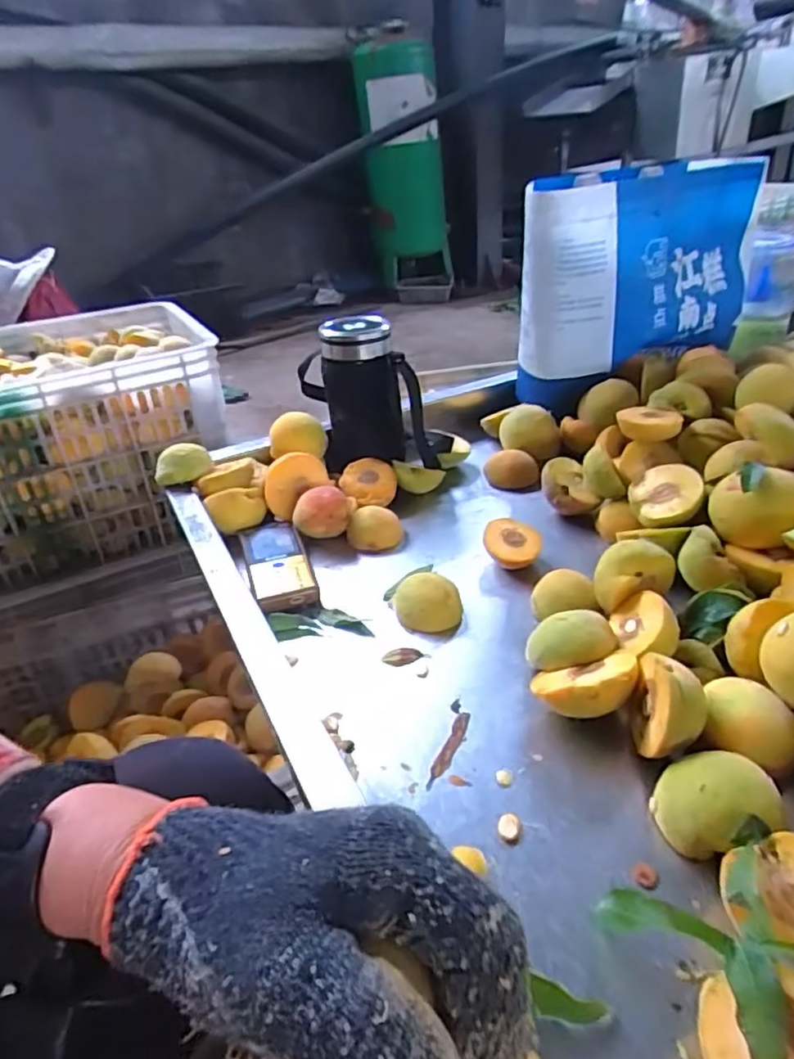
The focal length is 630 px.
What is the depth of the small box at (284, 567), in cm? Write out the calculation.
Opposite edges: (267, 524), (291, 609)
True size: about 8.2 cm
Apparent size = sqrt((291 - 267)^2 + (609 - 524)^2) = 88 px
Depth = focal length * true size / apparent size = 630 * 8.2 / 88 = 58.7 cm
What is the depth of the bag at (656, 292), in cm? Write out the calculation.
Opposite edges: (568, 173), (568, 413)
True size: about 29.8 cm
Apparent size = 413 - 173 = 240 px
Depth = focal length * true size / apparent size = 630 * 29.8 / 240 = 78.2 cm
